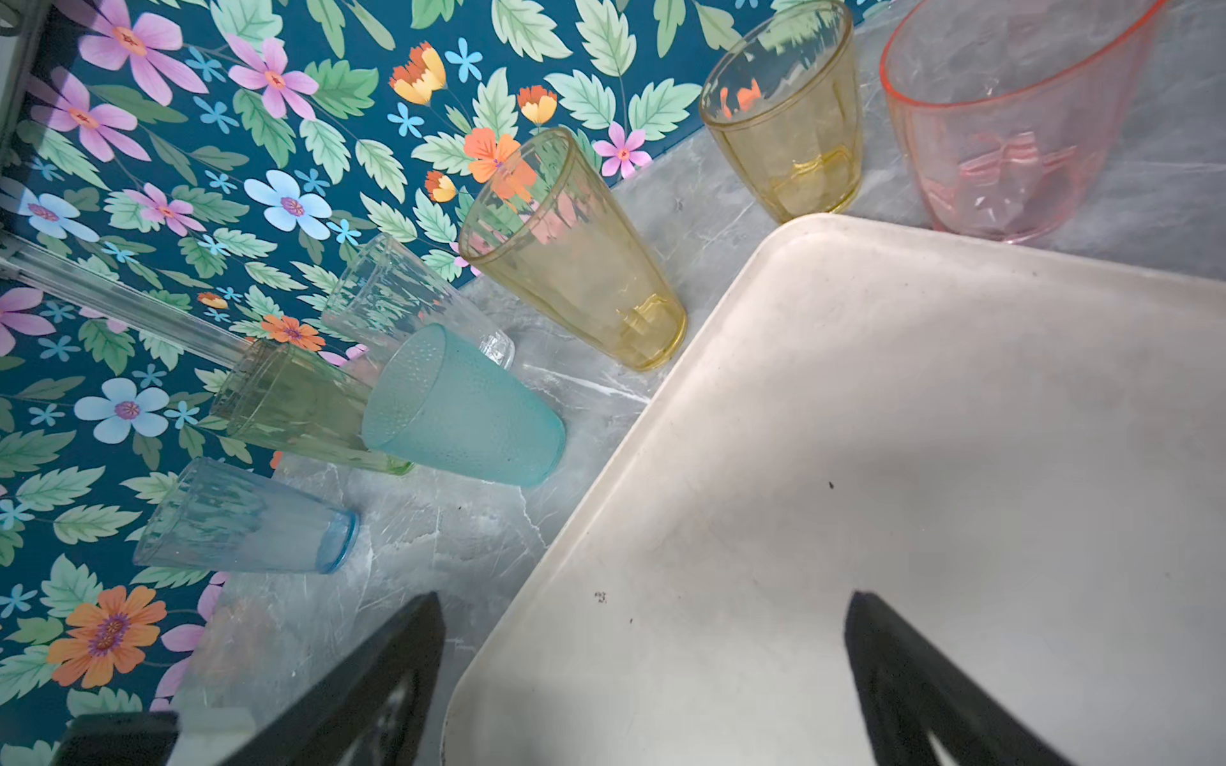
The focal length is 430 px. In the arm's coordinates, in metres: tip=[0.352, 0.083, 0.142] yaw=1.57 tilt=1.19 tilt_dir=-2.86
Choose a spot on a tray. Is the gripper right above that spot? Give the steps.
Tray: pixel (934, 419)
Where the gripper would land: (813, 658)
Offset right in the image ≈ 0.075 m
Offset up in the image ≈ 0.083 m
Image right, in the arm's axes = (cos(yaw), sin(yaw)) = (cos(1.57), sin(1.57)) = (0.001, 1.000)
Image up, in the arm's axes = (-sin(yaw), cos(yaw)) = (-1.000, 0.001)
Move = offset right × image right + offset up × image up = 0.075 × (0.001, 1.000) + 0.083 × (-1.000, 0.001) = (-0.083, 0.075) m
New position = tip + move = (0.352, 0.083) + (-0.083, 0.075) = (0.269, 0.158) m
Length of the move = √((-0.083)² + 0.075²) = 0.112 m
Lined up (within 0.02 m)? 0.112 ≥ 0.02, so no
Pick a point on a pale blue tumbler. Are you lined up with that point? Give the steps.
Pale blue tumbler: pixel (453, 416)
Where the gripper would land: (813, 658)
Offset right in the image ≈ -0.150 m
Offset up in the image ≈ 0.115 m
Image right, in the arm's axes = (cos(yaw), sin(yaw)) = (cos(1.57), sin(1.57)) = (0.001, 1.000)
Image up, in the arm's axes = (-sin(yaw), cos(yaw)) = (-1.000, 0.001)
Move = offset right × image right + offset up × image up = -0.150 × (0.001, 1.000) + 0.115 × (-1.000, 0.001) = (-0.115, -0.150) m
New position = tip + move = (0.352, 0.083) + (-0.115, -0.150) = (0.237, -0.067) m
Length of the move = √((-0.115)² + (-0.150)²) = 0.189 m
Lined up (within 0.02 m)? 0.189 ≥ 0.02, so no
